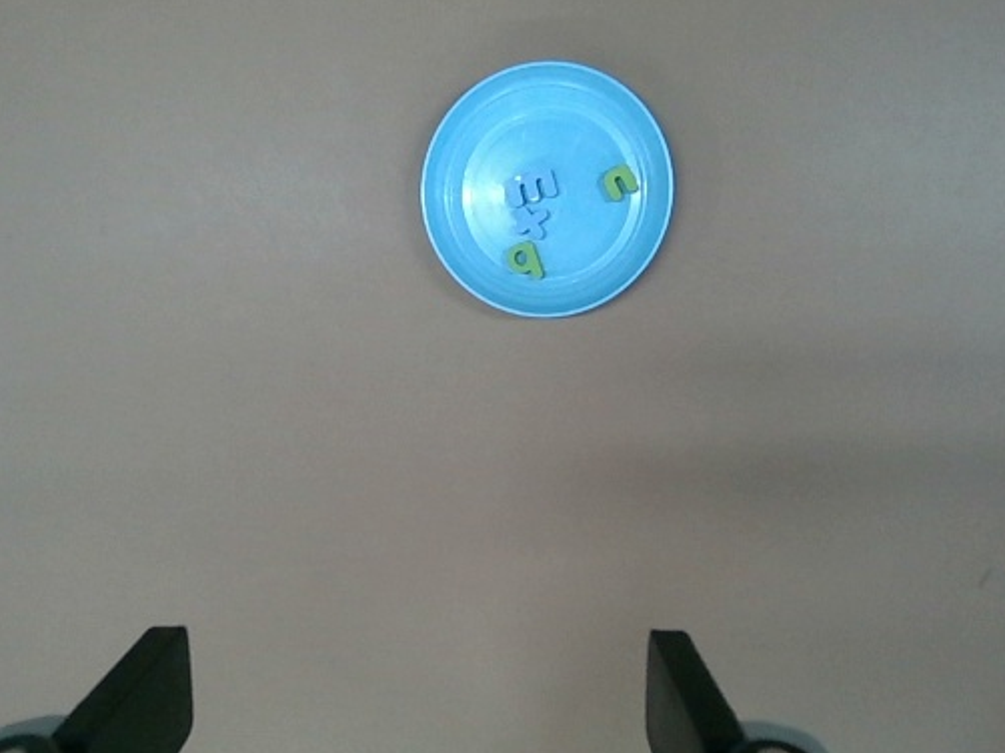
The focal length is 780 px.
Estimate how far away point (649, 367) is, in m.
0.656
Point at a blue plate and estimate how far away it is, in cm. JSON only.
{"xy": [547, 183], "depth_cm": 63.4}
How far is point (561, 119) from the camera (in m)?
0.625
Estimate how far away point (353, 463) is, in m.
0.692
